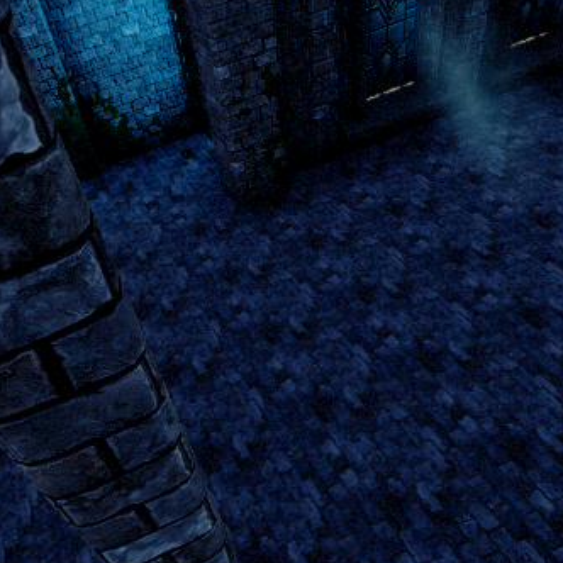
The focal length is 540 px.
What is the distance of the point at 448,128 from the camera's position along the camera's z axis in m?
11.5

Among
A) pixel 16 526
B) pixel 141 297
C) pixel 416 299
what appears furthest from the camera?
pixel 141 297

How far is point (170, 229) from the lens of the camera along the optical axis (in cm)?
996

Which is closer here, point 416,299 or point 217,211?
point 416,299

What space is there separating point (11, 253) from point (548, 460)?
20.0 feet

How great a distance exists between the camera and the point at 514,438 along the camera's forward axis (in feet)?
19.9

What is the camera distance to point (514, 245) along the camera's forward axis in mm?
8574

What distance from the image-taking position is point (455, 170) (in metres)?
10.3

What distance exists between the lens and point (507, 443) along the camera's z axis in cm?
601

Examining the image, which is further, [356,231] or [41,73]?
[41,73]

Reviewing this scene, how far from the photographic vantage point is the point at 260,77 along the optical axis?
9.05m

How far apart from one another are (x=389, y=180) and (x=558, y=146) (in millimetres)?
2875

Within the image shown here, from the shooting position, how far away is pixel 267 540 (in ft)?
17.5

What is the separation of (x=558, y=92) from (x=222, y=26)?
7.12 meters

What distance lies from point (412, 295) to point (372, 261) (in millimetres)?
956

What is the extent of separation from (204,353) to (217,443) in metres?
1.54

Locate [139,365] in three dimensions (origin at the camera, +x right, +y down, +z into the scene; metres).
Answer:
(-0.39, 0.23, 1.44)

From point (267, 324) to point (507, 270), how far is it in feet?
11.3

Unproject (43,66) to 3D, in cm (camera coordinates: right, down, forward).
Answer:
(-449, -393, 1037)

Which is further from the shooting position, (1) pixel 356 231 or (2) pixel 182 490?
(1) pixel 356 231

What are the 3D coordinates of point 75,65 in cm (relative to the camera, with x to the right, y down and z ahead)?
(-406, -412, 1090)

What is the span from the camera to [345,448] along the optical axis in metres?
6.11

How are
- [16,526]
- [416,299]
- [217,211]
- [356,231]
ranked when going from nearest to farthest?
[16,526], [416,299], [356,231], [217,211]
